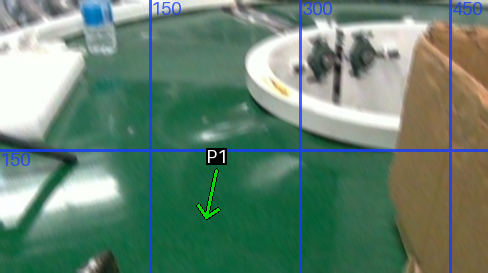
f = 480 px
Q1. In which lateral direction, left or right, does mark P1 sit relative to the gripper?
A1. left

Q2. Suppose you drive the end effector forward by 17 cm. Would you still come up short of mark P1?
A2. yes

